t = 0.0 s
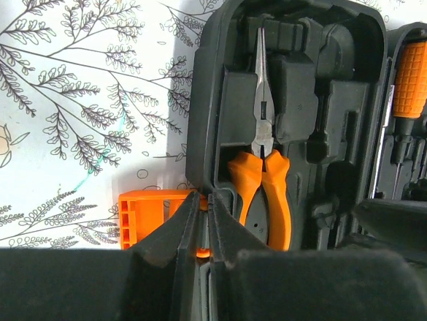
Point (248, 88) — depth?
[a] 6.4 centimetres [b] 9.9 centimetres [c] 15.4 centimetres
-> [c]
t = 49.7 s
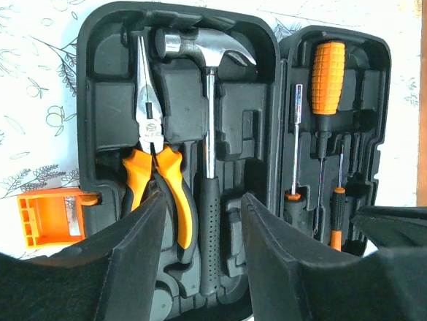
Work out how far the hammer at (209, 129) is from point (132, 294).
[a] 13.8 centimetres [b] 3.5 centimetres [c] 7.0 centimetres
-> [a]
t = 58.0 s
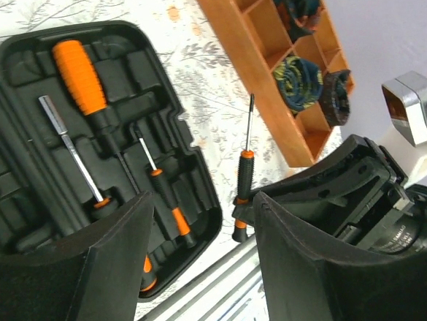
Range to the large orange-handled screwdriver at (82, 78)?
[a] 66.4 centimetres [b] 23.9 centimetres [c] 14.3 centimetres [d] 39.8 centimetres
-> [b]
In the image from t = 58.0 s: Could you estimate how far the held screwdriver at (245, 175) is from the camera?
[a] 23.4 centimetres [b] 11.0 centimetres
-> [a]
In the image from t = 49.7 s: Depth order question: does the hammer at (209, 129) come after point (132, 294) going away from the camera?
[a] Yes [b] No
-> [a]
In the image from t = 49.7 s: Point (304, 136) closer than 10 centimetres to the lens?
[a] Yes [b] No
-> [b]
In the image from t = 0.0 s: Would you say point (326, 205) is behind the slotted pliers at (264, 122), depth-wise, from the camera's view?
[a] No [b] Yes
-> [b]
